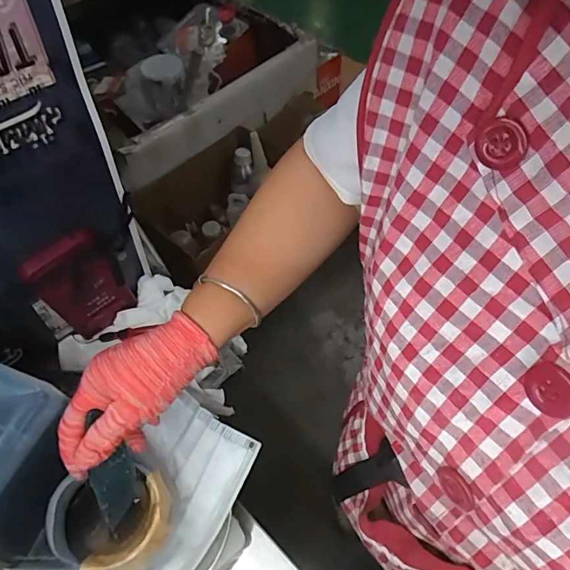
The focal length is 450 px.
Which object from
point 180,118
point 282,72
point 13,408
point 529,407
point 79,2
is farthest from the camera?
point 79,2

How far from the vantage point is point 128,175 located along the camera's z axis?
1120mm

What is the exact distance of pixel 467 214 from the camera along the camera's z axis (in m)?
0.223

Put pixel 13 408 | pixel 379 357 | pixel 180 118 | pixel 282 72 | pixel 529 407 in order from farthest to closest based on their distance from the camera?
1. pixel 282 72
2. pixel 180 118
3. pixel 13 408
4. pixel 379 357
5. pixel 529 407

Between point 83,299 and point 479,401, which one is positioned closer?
point 479,401

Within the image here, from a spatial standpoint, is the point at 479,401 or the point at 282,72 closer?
the point at 479,401

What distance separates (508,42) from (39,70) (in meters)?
0.331

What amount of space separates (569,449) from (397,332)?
0.308 ft

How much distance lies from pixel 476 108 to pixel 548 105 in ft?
0.106

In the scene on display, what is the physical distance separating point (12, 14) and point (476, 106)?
1.025 ft

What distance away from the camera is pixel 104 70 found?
1.595m

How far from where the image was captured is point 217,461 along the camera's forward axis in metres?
0.449

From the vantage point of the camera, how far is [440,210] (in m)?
0.232

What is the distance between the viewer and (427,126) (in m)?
0.224

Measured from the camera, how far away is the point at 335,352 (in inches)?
53.27

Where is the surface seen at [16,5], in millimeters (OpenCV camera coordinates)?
(-185, -192, 306)

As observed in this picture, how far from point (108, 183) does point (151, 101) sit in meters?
0.893

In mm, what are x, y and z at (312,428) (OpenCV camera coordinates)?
(88, 451, 1401)

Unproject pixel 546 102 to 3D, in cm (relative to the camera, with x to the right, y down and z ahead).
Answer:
(11.5, -8.0, 19.3)

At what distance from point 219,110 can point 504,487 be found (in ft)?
4.044

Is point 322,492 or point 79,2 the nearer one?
point 322,492

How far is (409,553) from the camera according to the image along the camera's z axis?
36.5 cm

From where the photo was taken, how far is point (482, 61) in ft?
0.680
